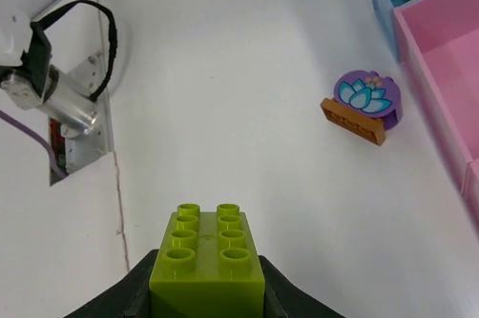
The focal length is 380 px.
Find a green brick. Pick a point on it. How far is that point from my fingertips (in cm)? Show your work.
Where the fingertips would meet: at (205, 265), depth ≈ 14.9 cm
Green brick: at (207, 283), depth ≈ 10.0 cm
Forward = object depth - fingertip depth = 10.0 - 14.9 = -4.9 cm
Right of the fingertips ≈ 0.1 cm
Down from the fingertips ≈ -0.2 cm
Total distance = √(forward² + right² + down²) = √((-4.9)² + 0.1² + (-0.2)²) = 4.9 cm
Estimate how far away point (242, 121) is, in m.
0.44
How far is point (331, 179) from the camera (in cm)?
36.9
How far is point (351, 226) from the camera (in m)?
0.35
